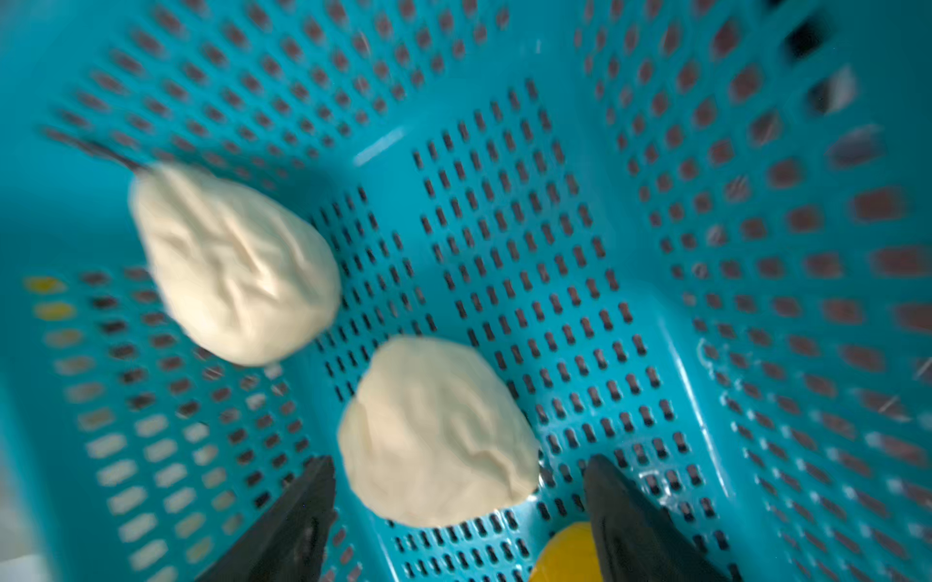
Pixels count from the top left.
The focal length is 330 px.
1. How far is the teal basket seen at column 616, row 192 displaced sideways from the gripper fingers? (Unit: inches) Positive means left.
-2.7
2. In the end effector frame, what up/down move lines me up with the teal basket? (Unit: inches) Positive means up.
2.3
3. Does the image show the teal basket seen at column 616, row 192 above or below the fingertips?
above
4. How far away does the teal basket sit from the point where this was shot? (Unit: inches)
5.8
